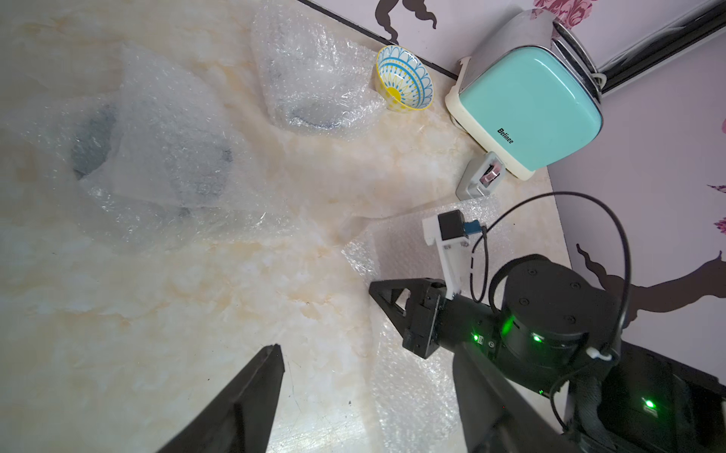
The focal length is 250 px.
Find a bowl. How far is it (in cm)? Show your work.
Pixel: (404, 85)
Opposite edges: (404, 48), (404, 111)
Span in the image = 111 - 48 = 63 px
Physical span ~ 11.4 cm
Distance from the camera = focal length * physical span / span in the image = 250 * 11.4 / 63 = 45.2 cm
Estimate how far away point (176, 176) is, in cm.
20.8
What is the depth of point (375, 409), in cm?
31.9
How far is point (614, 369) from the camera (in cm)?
19.7
